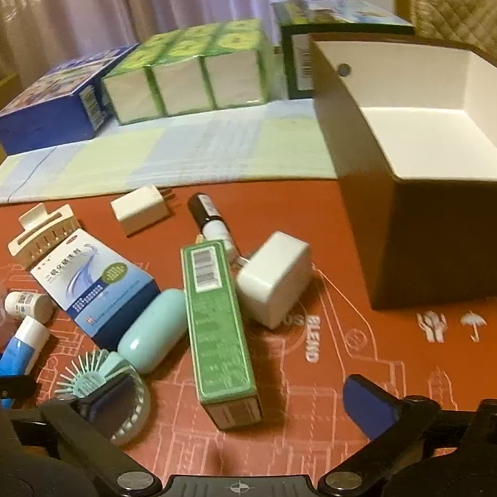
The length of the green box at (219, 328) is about 0.124 m.
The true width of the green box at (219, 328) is 0.031 m.
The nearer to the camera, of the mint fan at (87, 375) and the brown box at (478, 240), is the brown box.
